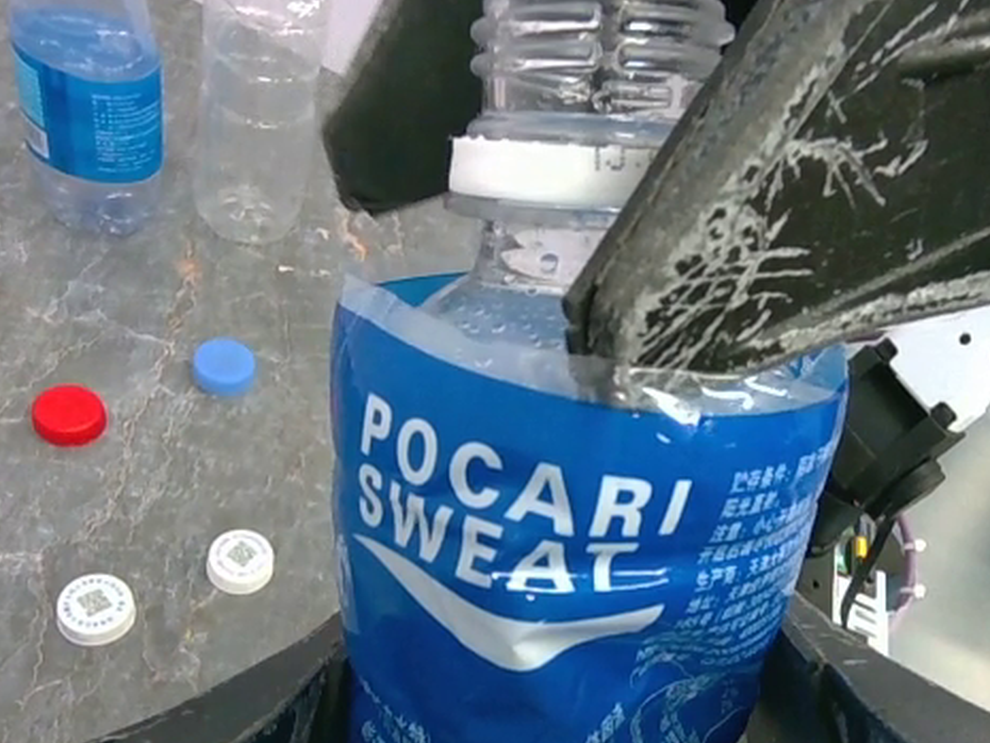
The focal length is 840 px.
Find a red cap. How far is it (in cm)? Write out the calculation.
Position in the image: (69, 411)
Endpoints: (70, 386), (70, 446)
Apparent size = 446 - 386 = 60 px
Physical size ~ 3.1 cm
Distance = focal length * physical size / apparent size = 840 * 3.1 / 60 = 43.4 cm
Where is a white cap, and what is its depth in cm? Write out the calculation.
Position in the image: (243, 554)
Endpoints: (207, 562), (273, 562)
Apparent size = 273 - 207 = 66 px
Physical size ~ 3.0 cm
Distance = focal length * physical size / apparent size = 840 * 3.0 / 66 = 38.2 cm
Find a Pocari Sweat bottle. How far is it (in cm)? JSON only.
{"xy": [569, 567], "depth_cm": 7.7}
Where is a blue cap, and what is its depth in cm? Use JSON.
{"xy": [224, 362], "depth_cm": 46.3}
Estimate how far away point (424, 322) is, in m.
0.079
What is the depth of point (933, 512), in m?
0.643
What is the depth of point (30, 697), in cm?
34.6
